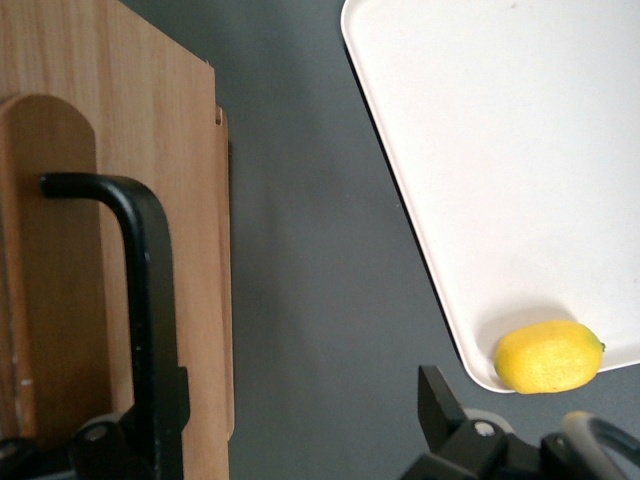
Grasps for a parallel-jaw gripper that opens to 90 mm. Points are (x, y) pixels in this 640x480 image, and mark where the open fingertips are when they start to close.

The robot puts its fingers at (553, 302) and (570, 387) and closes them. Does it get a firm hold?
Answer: Yes

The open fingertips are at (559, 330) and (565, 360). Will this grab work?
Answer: No

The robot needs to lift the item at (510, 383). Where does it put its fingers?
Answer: [[530, 299], [548, 397]]

